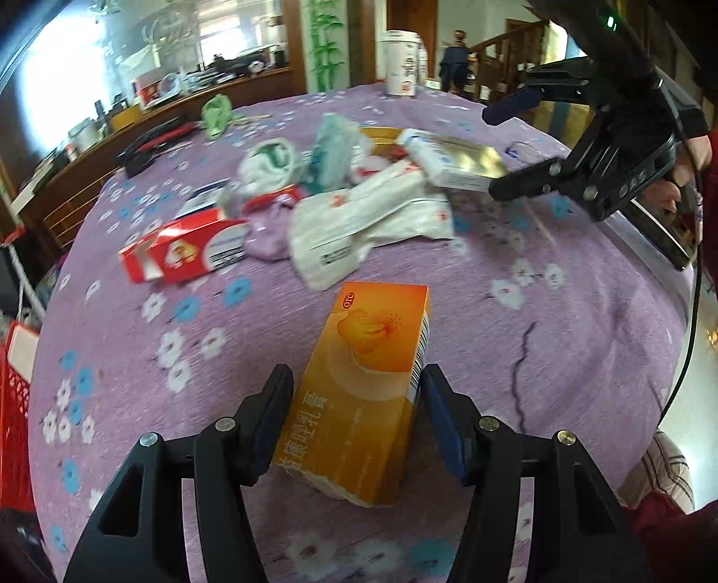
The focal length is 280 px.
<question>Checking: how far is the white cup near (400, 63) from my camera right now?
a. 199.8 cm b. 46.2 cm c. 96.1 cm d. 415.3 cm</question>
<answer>b.</answer>
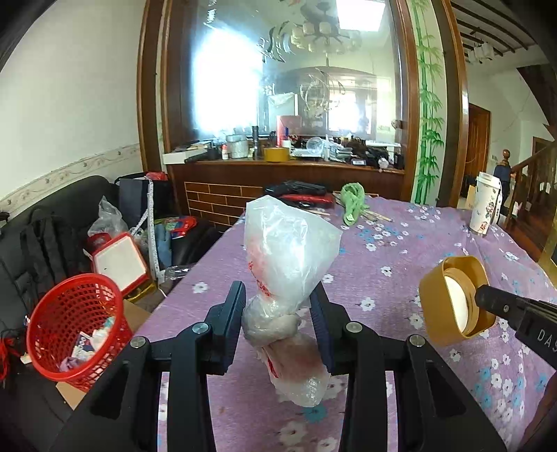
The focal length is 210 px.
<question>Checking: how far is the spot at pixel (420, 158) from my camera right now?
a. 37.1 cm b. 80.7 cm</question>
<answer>b.</answer>
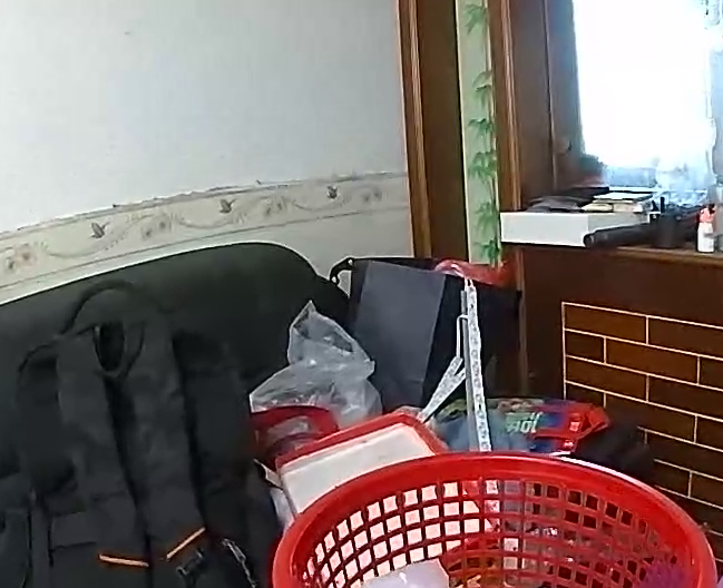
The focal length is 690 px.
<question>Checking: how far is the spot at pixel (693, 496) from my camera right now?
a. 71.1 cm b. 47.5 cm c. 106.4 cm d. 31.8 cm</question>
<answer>c.</answer>
